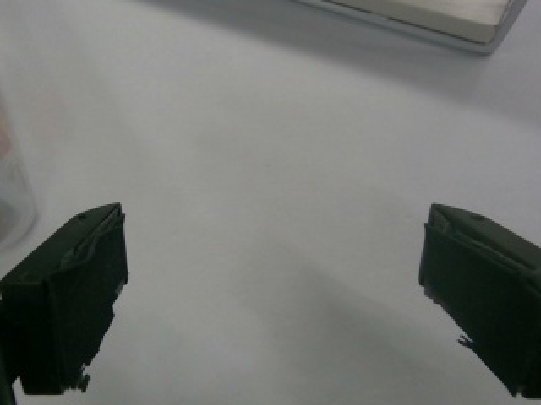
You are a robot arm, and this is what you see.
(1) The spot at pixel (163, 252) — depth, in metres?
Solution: 0.151 m
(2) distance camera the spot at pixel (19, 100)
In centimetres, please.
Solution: 19.4 cm
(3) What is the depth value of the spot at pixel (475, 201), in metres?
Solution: 0.162 m
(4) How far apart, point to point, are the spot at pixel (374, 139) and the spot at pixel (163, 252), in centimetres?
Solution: 11.0 cm
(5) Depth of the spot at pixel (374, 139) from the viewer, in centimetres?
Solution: 17.8 cm
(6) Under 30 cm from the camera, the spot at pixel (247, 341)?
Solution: yes
